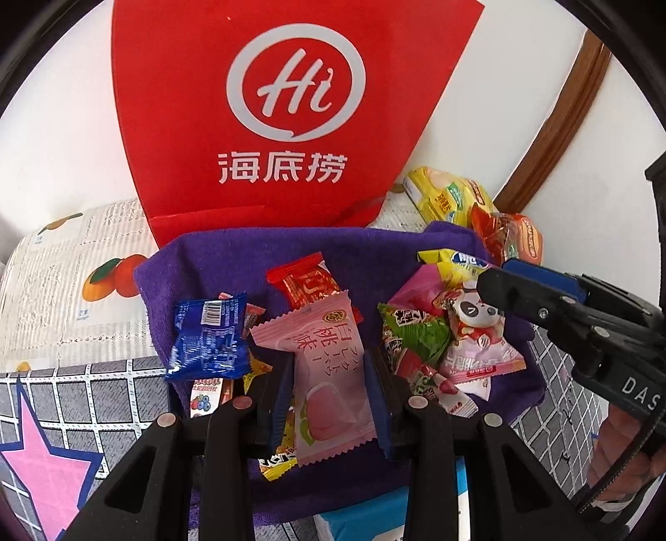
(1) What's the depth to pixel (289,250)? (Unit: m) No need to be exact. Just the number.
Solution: 0.21
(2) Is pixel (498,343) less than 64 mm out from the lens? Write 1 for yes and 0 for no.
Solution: 0
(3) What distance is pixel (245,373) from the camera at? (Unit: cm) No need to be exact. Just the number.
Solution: 13
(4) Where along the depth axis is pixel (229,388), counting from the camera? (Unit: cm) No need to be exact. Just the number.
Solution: 13
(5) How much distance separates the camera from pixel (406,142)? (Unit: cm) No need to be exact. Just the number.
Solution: 18
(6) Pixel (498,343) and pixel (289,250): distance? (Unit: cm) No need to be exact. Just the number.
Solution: 18
